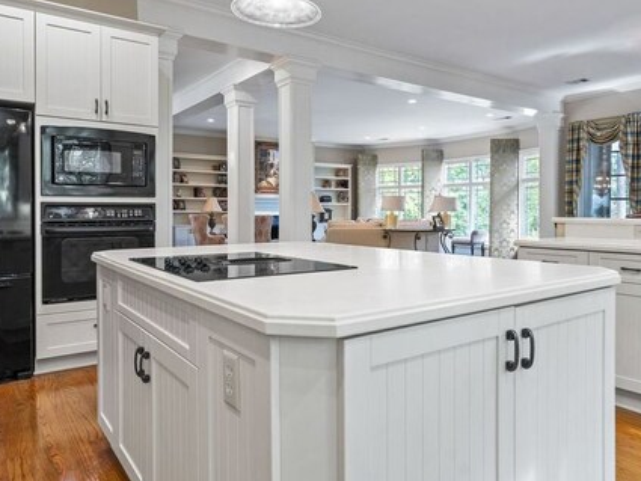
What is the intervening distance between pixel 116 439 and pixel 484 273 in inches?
59.5

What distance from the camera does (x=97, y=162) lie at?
331 centimetres

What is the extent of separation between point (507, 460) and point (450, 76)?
5.40 metres

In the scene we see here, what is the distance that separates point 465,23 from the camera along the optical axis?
14.6 ft

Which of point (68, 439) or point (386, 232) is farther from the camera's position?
point (386, 232)

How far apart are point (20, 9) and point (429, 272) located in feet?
9.79

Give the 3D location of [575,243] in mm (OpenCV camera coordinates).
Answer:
(1497, 15, 2942)

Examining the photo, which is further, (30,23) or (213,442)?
(30,23)

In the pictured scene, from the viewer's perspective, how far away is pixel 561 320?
4.47 ft

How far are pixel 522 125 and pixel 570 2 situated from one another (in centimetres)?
577

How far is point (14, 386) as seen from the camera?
121 inches

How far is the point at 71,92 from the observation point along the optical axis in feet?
10.5

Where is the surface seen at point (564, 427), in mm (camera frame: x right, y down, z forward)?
(673, 512, 1408)

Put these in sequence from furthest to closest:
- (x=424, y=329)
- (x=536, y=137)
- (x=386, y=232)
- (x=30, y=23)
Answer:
(x=536, y=137)
(x=386, y=232)
(x=30, y=23)
(x=424, y=329)

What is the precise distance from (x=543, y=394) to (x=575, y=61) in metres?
5.41

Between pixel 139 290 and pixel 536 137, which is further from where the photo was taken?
pixel 536 137

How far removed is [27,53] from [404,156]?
993 cm

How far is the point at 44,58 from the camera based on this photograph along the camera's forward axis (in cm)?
310

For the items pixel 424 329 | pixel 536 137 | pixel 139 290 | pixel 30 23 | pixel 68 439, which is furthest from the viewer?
pixel 536 137

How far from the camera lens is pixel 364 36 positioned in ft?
15.7

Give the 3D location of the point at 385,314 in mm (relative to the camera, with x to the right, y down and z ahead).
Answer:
(129, 145, 1004)

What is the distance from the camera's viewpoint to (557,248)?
9.70ft

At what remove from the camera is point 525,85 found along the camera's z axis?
22.0 feet
